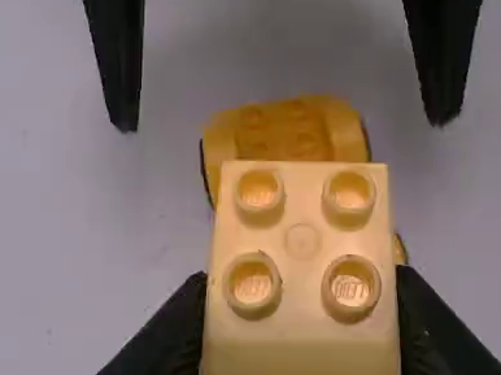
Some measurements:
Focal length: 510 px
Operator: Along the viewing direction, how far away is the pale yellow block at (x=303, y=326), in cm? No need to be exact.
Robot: 8 cm
